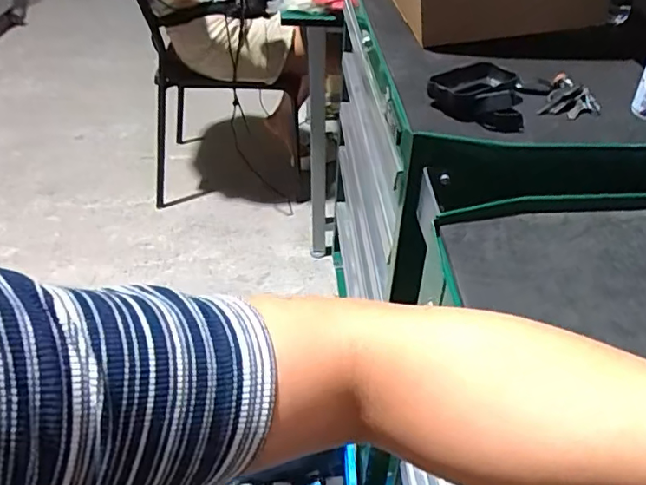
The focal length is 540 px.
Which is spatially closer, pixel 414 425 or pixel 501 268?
pixel 414 425

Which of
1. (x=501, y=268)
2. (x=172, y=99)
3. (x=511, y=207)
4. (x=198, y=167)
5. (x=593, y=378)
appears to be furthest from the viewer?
(x=198, y=167)

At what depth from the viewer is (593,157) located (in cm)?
50.0

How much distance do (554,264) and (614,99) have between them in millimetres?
318

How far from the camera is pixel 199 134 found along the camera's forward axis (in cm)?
247.6

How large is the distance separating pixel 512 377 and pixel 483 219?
0.191 meters

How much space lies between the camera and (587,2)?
0.668 metres

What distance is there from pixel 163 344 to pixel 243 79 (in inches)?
60.74

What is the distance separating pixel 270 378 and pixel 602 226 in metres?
0.294

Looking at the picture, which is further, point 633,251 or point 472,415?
point 633,251

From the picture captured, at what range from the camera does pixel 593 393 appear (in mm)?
224

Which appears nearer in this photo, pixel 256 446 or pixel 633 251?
pixel 256 446

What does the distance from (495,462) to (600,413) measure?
49mm

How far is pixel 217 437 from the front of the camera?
23.5cm

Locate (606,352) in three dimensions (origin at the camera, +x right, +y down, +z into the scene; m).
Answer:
(0.131, 0.051, 0.239)

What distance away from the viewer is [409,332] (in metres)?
0.257

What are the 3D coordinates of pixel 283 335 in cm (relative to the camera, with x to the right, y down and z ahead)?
(-1.7, 4.3, 25.9)

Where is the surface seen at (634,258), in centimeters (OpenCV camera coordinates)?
(22.6, 1.3, 37.0)

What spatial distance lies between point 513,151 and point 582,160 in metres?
0.079

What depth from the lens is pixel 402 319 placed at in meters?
0.265

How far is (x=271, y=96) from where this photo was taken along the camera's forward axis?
219.9 cm

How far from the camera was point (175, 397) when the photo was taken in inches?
8.97

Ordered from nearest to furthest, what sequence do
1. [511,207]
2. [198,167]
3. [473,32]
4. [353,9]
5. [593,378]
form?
[593,378], [511,207], [473,32], [353,9], [198,167]
